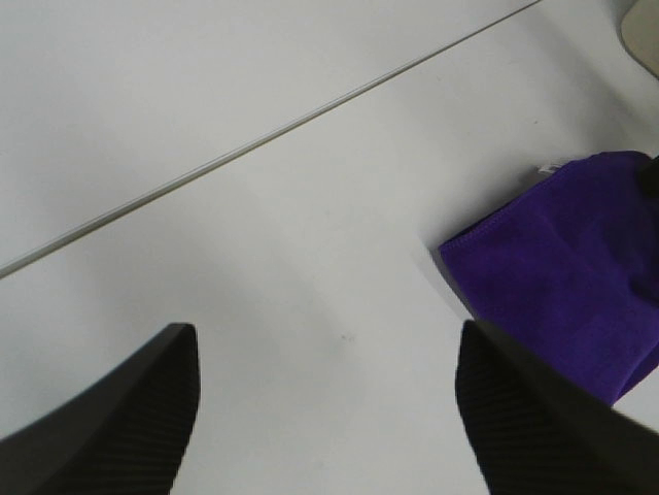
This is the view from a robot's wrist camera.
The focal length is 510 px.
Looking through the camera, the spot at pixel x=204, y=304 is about 28.1 cm away.
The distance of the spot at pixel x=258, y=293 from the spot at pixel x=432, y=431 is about 12.4 cm.
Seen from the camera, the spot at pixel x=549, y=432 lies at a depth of 7.9 cm.
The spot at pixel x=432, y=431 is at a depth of 28.4 cm.
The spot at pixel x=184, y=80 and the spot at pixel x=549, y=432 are 31.2 cm apart.
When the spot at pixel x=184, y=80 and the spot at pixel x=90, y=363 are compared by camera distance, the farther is the spot at pixel x=184, y=80.
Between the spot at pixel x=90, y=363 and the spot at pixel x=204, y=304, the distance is 6.2 cm.
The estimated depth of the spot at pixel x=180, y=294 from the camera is 28.0 cm.
